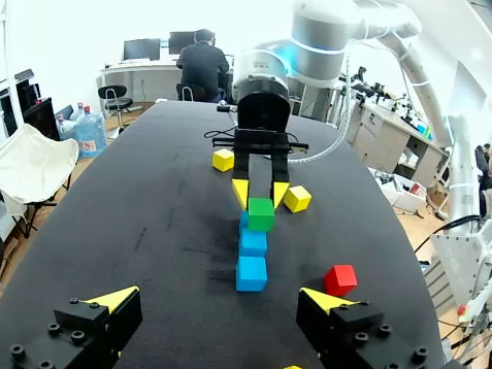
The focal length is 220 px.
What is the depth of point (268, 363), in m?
0.180
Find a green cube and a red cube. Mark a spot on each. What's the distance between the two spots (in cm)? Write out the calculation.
Green cube: at (262, 209), depth ≈ 25.6 cm
Red cube: at (339, 278), depth ≈ 22.4 cm
Difference in the image plane ≈ 12.6 cm
Depth difference = 25.6 - 22.4 = 3.2 cm
Total distance = √(difference in the image plane² + depth difference²) = √(12.6² + 3.2²) = 13.0 cm
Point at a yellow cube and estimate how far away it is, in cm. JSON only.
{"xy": [296, 199], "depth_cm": 32.8}
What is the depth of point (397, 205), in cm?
160.7
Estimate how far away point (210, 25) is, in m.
2.097
